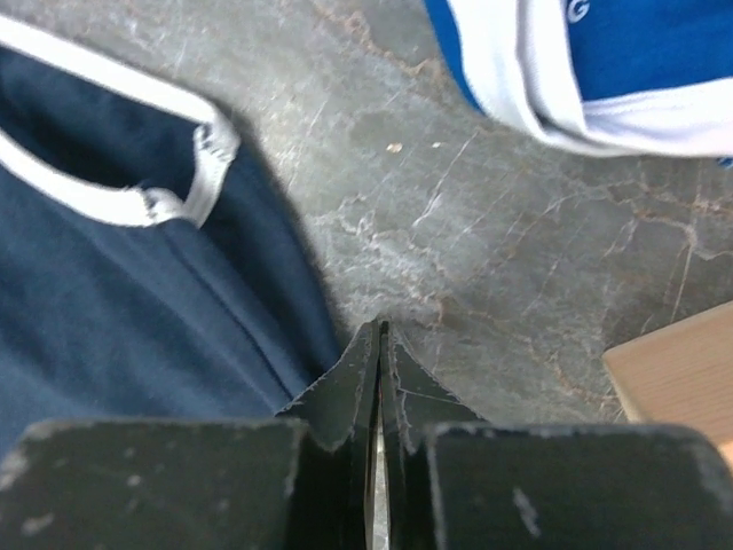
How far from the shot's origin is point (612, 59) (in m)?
0.119

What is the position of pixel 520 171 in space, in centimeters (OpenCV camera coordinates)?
(4.3, -2.9, 13.6)

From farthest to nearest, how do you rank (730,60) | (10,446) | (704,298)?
(10,446), (704,298), (730,60)

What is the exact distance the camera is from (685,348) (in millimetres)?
125

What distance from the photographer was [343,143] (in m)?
0.142

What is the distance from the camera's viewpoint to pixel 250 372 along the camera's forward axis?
15.3 centimetres

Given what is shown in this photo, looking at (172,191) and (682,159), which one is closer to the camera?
(682,159)

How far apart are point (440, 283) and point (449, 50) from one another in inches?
2.49

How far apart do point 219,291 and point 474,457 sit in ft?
0.418

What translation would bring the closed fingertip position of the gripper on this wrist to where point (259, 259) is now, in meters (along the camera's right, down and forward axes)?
(-0.036, -0.022, 0.001)

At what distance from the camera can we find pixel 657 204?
0.434 feet

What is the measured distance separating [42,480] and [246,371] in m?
0.123

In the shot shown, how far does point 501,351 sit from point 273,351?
0.226 ft

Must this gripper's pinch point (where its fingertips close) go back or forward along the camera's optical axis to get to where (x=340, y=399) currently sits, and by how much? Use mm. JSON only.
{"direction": "back", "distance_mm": 61}

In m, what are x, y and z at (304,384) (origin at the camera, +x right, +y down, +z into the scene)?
(-0.019, 0.033, 0.151)

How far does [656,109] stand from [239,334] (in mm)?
128

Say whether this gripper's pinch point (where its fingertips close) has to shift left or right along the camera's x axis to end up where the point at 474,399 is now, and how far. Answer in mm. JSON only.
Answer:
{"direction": "right", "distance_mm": 30}

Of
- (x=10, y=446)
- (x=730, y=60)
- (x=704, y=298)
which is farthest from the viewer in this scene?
(x=10, y=446)

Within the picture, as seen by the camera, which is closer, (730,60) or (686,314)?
(730,60)

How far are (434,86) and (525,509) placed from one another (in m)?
0.123

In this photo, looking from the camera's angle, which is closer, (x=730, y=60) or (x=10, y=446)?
(x=730, y=60)

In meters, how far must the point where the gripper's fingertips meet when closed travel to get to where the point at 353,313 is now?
0.010

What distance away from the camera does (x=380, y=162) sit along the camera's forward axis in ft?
0.463

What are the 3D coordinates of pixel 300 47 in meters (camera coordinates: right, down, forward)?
(-0.018, -0.063, 0.137)

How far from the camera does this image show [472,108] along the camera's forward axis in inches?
5.27

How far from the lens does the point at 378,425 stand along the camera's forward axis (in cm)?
8.5

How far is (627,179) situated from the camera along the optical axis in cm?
13.2
